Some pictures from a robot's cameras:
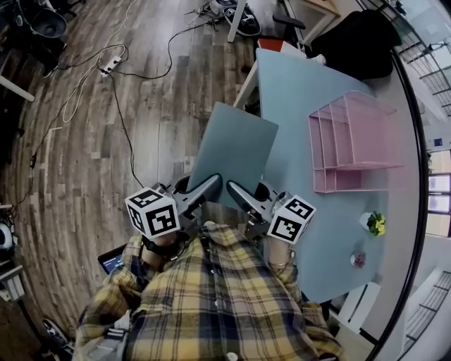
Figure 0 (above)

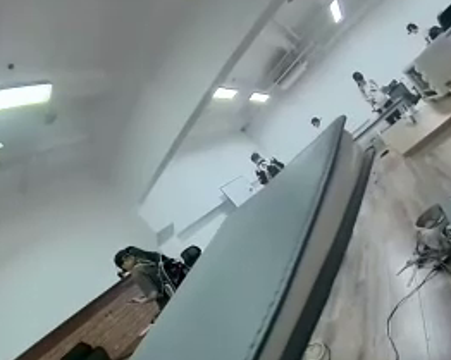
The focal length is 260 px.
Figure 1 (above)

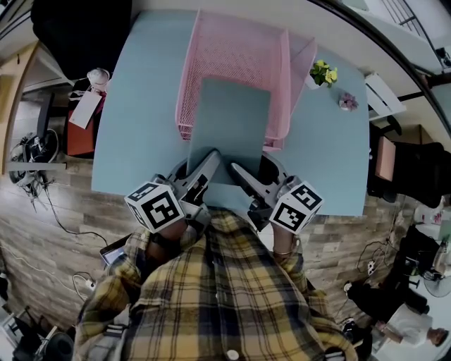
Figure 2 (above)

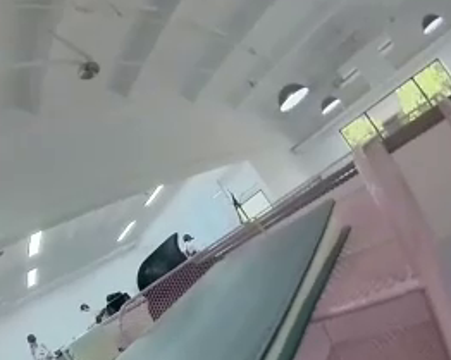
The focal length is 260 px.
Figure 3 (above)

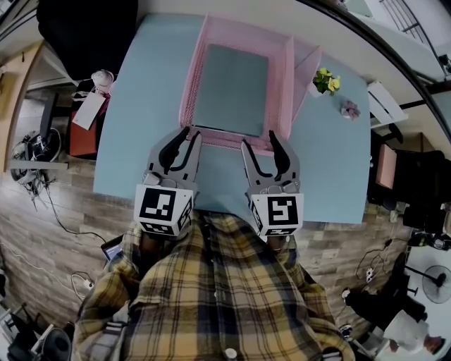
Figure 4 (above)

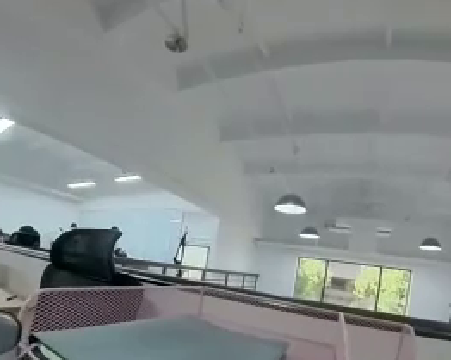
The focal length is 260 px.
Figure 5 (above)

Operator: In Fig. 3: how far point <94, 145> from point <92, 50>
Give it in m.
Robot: Roughly 1.12 m
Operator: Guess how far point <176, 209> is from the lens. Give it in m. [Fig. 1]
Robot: Roughly 3.83 m
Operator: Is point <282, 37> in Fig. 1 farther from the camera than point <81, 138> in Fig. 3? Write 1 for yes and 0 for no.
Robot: 1
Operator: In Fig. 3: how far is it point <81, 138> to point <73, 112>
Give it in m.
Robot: Roughly 0.39 m
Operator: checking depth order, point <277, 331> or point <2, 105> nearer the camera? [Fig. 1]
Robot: Point <277, 331>
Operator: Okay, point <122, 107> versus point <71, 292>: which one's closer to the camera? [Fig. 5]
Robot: Point <71, 292>
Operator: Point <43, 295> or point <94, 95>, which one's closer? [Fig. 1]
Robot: Point <43, 295>
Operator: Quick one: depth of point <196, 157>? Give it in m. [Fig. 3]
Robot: Roughly 4.30 m
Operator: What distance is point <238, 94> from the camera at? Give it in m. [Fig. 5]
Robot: Roughly 3.88 m
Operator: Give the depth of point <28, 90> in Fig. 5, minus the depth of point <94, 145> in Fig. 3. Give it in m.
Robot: -0.97 m
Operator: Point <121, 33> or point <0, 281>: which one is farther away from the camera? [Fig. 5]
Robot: Point <121, 33>
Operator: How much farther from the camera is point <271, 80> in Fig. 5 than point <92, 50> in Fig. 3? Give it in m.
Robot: 0.78 m
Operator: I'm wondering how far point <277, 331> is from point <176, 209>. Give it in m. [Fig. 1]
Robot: Roughly 3.86 m
